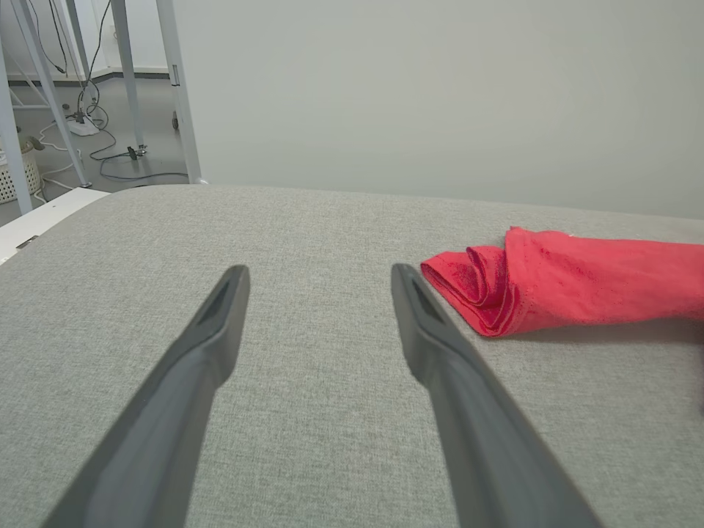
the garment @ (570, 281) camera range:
0.245 m
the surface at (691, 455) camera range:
0.199 m
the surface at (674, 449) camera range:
0.201 m
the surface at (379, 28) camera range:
0.520 m
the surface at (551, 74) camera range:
0.544 m
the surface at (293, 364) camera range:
0.217 m
